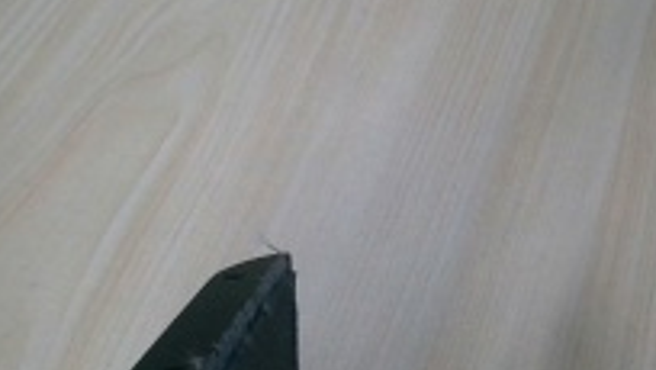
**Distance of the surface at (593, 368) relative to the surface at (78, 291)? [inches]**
5.1

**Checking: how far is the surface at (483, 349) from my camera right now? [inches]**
6.2

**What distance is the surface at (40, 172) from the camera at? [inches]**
8.5

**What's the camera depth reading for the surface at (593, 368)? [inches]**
5.9

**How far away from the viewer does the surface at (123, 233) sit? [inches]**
7.8

